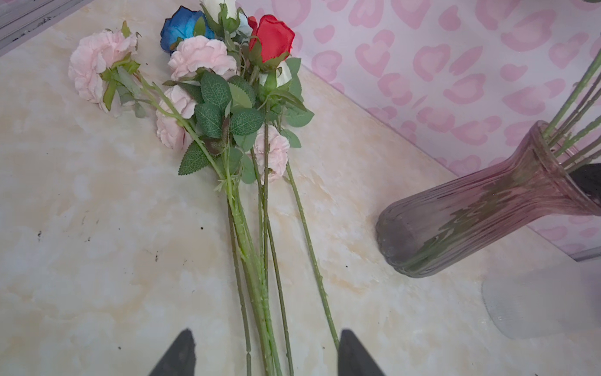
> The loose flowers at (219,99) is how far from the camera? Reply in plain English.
It's 30 cm away.
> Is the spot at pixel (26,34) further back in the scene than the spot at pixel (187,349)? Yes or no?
yes
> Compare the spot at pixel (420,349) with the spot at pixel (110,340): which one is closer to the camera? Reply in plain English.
That's the spot at pixel (110,340).
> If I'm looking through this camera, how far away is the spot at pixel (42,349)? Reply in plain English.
The depth is 19 cm.
